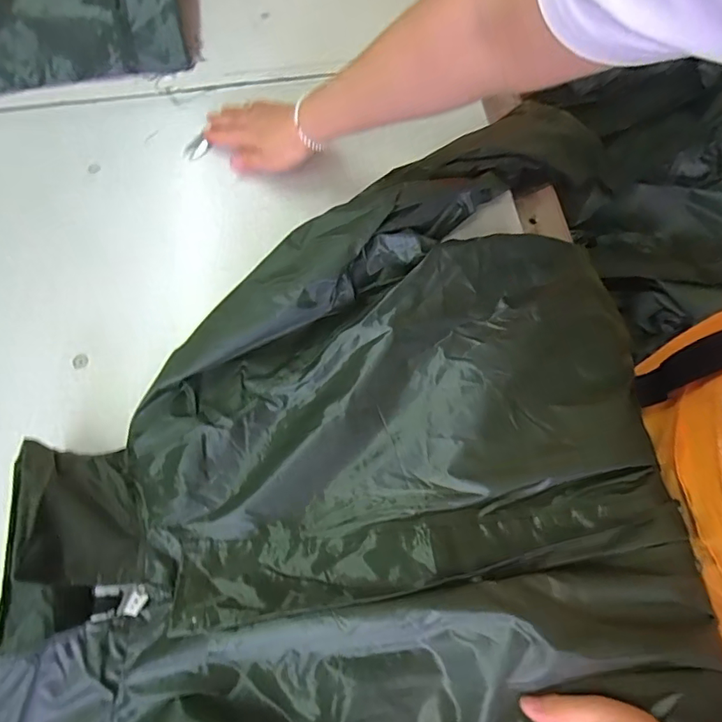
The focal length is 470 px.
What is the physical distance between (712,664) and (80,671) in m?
0.456

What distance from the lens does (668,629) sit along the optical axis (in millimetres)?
354

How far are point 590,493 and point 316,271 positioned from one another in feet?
0.983

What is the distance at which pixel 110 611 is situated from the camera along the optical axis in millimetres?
369

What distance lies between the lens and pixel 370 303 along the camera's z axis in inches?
16.94

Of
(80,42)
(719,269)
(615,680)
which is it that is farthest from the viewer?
(719,269)

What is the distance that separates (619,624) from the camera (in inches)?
13.79

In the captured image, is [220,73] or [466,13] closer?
[466,13]

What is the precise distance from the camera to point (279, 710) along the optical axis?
1.126 ft

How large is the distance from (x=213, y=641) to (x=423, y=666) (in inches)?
6.08

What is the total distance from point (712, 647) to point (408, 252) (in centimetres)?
39.2

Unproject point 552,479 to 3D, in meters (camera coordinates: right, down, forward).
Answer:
(0.158, 0.099, 0.394)

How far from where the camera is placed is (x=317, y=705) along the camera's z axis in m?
0.340

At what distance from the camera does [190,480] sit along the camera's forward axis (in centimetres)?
38.6

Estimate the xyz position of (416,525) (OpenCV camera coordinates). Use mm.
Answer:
(45, 135, 389)

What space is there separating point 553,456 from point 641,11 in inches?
11.87

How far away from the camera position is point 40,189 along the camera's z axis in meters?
0.537

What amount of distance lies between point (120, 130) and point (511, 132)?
1.499ft

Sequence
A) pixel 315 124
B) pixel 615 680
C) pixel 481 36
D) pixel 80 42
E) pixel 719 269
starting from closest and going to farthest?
pixel 481 36, pixel 615 680, pixel 315 124, pixel 80 42, pixel 719 269

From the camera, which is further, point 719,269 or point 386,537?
point 719,269

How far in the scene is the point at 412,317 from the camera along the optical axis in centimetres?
42.6

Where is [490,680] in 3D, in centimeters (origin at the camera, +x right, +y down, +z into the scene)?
(9.1, 22.5, 33.3)

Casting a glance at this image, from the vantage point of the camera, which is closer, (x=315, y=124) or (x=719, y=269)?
(x=315, y=124)
